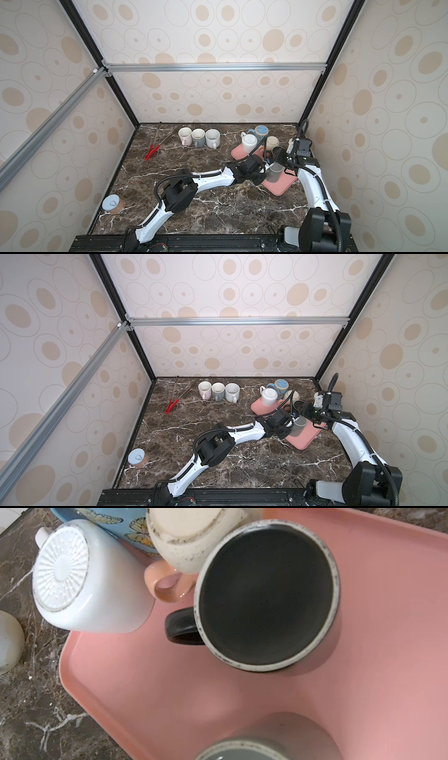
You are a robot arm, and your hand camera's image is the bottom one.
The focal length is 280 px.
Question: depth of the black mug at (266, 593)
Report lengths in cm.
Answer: 15.2 cm

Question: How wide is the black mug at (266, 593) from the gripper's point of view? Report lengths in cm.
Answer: 7.7 cm

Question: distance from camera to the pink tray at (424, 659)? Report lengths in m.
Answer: 0.192 m

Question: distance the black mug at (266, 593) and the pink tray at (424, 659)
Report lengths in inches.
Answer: 5.1 in

